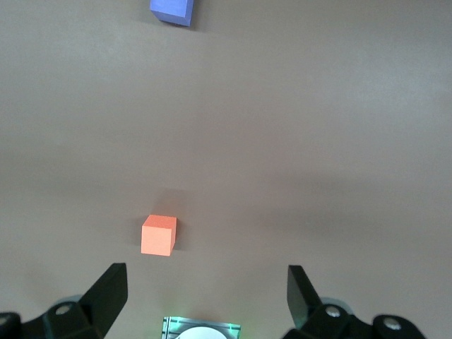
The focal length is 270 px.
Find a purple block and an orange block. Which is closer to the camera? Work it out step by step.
Purple block: at (171, 10), depth ≈ 44.9 cm
Orange block: at (157, 235), depth ≈ 56.0 cm
Compare the depths: 44.9 < 56.0
Answer: purple block
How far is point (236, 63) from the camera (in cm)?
52.9
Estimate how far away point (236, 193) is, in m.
0.60
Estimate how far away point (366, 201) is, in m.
0.61
